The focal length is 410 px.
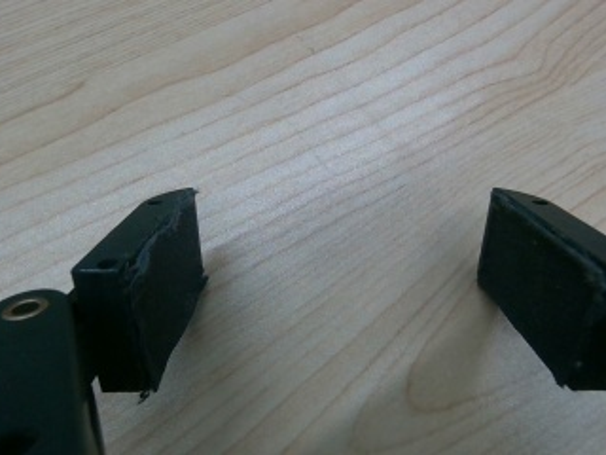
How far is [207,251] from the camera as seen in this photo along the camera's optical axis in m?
0.107

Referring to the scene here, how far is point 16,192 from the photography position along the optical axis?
4.50 inches

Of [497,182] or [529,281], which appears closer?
[529,281]

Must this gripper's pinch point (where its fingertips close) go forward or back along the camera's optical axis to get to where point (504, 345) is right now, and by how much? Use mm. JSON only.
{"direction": "back", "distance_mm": 17}

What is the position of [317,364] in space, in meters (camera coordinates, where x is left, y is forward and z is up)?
(-0.003, 0.094, -0.031)

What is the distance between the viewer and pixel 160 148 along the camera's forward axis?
0.121 meters

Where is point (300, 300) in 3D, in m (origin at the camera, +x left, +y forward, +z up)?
(0.001, 0.101, -0.018)

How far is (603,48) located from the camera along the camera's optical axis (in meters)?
0.136

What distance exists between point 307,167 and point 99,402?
0.077 meters

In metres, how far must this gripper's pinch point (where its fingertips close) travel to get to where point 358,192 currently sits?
0.012

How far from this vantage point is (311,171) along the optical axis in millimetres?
117

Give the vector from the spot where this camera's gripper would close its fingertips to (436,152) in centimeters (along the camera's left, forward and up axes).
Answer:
(-2.6, 0.7, 2.4)

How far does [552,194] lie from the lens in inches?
4.42

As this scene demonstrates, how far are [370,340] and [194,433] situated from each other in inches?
1.72

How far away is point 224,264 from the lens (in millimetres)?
105

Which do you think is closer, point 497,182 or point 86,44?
point 497,182

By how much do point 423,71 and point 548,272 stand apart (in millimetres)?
85

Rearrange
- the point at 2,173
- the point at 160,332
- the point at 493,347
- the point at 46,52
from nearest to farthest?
the point at 160,332 → the point at 493,347 → the point at 2,173 → the point at 46,52

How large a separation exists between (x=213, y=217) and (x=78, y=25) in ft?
0.298

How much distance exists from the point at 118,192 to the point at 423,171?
8.5 cm

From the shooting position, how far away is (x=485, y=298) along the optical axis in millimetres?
100

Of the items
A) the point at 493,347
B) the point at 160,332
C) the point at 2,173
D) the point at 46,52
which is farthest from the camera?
the point at 46,52

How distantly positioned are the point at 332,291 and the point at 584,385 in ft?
0.176

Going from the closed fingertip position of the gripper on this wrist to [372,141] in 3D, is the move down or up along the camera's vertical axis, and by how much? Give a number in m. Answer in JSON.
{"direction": "up", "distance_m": 0.027}

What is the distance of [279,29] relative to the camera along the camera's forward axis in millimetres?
141

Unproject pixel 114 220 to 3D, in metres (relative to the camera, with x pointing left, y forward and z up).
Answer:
(0.050, 0.111, 0.002)

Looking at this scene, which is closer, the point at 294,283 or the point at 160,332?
the point at 160,332
